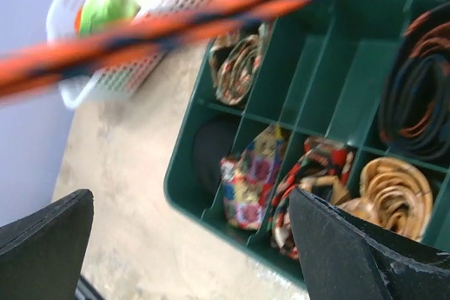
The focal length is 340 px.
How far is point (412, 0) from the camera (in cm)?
24.4
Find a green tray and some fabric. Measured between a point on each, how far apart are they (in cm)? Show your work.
Green tray: at (331, 50), depth ~ 30.4 cm
Fabric: at (250, 173), depth ~ 29.1 cm
Difference across the image ~ 13.3 cm
Depth difference = 30.4 - 29.1 = 1.3 cm
Total distance = sqrt(difference across the image**2 + depth difference**2) = sqrt(13.3**2 + 1.3**2) = 13.4 cm
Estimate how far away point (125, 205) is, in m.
0.56
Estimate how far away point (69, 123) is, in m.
0.74
